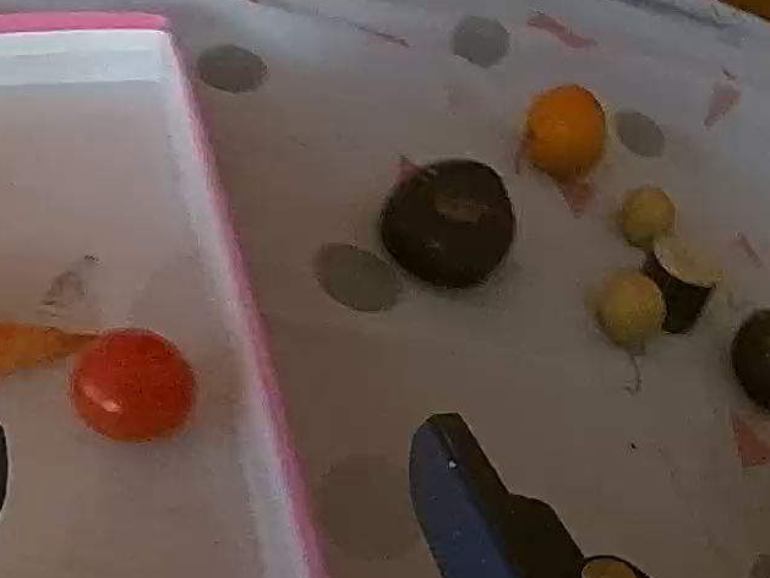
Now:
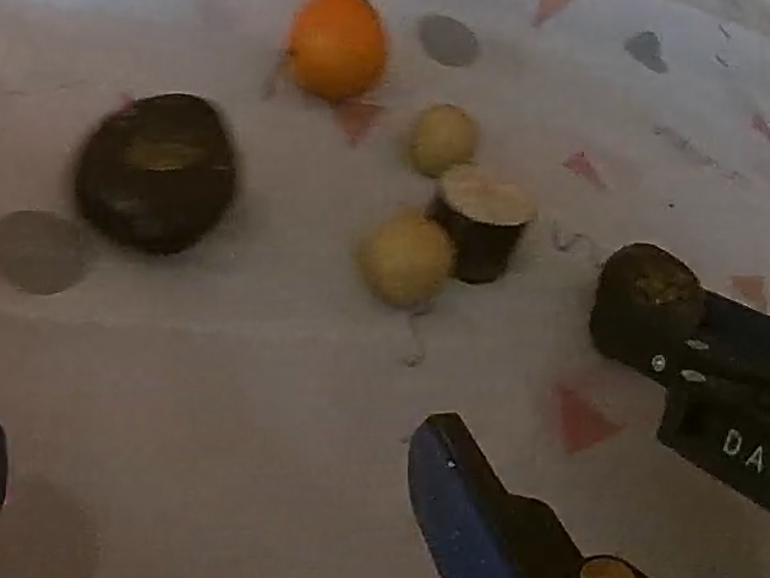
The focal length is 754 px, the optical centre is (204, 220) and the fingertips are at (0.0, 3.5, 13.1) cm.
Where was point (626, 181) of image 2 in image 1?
out of view
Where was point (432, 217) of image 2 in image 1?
[648, 275]
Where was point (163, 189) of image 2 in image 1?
[461, 235]
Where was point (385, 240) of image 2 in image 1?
[618, 290]
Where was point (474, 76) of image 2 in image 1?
[661, 164]
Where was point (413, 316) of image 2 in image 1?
[632, 354]
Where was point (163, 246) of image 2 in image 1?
[457, 282]
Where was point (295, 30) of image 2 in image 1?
[532, 115]
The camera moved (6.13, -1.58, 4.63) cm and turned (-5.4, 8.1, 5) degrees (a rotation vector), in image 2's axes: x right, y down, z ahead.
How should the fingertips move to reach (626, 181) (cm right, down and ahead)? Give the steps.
Match in image 1: out of view, so can't triangulate
Depth by eye ≈ 28.8 cm
Right of the camera ≈ 18.2 cm
Down from the camera ≈ -1.7 cm
From the fingertips = (right, down, depth) - fingertips = (18.2, -1.7, 28.8) - (0.0, 3.5, 13.1) = (18.2, -5.2, 15.7) cm
Would closing now pinch that exact spot? no
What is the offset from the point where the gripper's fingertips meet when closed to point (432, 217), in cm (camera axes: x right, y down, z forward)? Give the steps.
Match in image 1: (648, 275)
Lens distortion: too large to triangulate
Depth by eye ≈ 23.3 cm
Right of the camera ≈ 7.3 cm
Down from the camera ≈ -0.1 cm
From the fingertips = (right, down, depth) - fingertips = (7.3, -0.1, 23.3) - (0.0, 3.5, 13.1) = (7.3, -3.6, 10.2) cm
Would closing now pinch that exact spot? no
